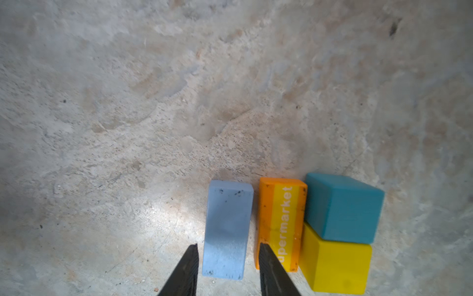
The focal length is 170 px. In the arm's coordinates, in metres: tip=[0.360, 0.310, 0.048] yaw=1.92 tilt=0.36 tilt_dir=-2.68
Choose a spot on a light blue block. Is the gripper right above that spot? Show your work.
Light blue block: pixel (226, 230)
Where the gripper would land: (226, 244)
Offset right in the image: about 0.000 m
Offset up in the image: about 0.009 m
Image right, in the arm's axes = (cos(yaw), sin(yaw)) = (cos(1.92), sin(1.92)) = (-0.342, 0.940)
Image up, in the arm's axes = (-sin(yaw), cos(yaw)) = (-0.940, -0.342)
Move = offset right * image right + offset up * image up = 0.000 * (-0.342, 0.940) + 0.009 * (-0.940, -0.342) = (-0.008, -0.003) m
Goal = tip + move = (0.360, 0.310) + (-0.008, -0.003) = (0.352, 0.307) m
Distance to move = sqrt((-0.008)^2 + (-0.003)^2) = 0.009 m
Lined up (within 0.02 m)? 0.009 < 0.02, so yes
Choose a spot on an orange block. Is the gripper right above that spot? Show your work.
Orange block: pixel (281, 223)
Where the gripper would land: (226, 244)
Offset right in the image: about 0.036 m
Offset up in the image: about 0.010 m
Image right, in the arm's axes = (cos(yaw), sin(yaw)) = (cos(1.92), sin(1.92)) = (-0.342, 0.940)
Image up, in the arm's axes = (-sin(yaw), cos(yaw)) = (-0.940, -0.342)
Move = offset right * image right + offset up * image up = 0.036 * (-0.342, 0.940) + 0.010 * (-0.940, -0.342) = (-0.022, 0.030) m
Goal = tip + move = (0.360, 0.310) + (-0.022, 0.030) = (0.338, 0.340) m
Distance to move = sqrt((-0.022)^2 + 0.030^2) = 0.037 m
Lined up (within 0.02 m)? 0.037 >= 0.02, so no
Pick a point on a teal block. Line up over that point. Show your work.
Teal block: pixel (342, 208)
Where the gripper would land: (226, 244)
Offset right in the image: about 0.064 m
Offset up in the image: about 0.026 m
Image right, in the arm's axes = (cos(yaw), sin(yaw)) = (cos(1.92), sin(1.92)) = (-0.342, 0.940)
Image up, in the arm's axes = (-sin(yaw), cos(yaw)) = (-0.940, -0.342)
Move = offset right * image right + offset up * image up = 0.064 * (-0.342, 0.940) + 0.026 * (-0.940, -0.342) = (-0.046, 0.051) m
Goal = tip + move = (0.360, 0.310) + (-0.046, 0.051) = (0.314, 0.361) m
Distance to move = sqrt((-0.046)^2 + 0.051^2) = 0.069 m
Lined up already (within 0.02 m)? 0.069 >= 0.02, so no
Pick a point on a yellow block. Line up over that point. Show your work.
Yellow block: pixel (335, 264)
Where the gripper would land: (226, 244)
Offset right in the image: about 0.063 m
Offset up in the image: about -0.005 m
Image right, in the arm's axes = (cos(yaw), sin(yaw)) = (cos(1.92), sin(1.92)) = (-0.342, 0.940)
Image up, in the arm's axes = (-sin(yaw), cos(yaw)) = (-0.940, -0.342)
Move = offset right * image right + offset up * image up = 0.063 * (-0.342, 0.940) + (-0.005) * (-0.940, -0.342) = (-0.017, 0.061) m
Goal = tip + move = (0.360, 0.310) + (-0.017, 0.061) = (0.343, 0.371) m
Distance to move = sqrt((-0.017)^2 + 0.061^2) = 0.063 m
Lined up already (within 0.02 m)? 0.063 >= 0.02, so no
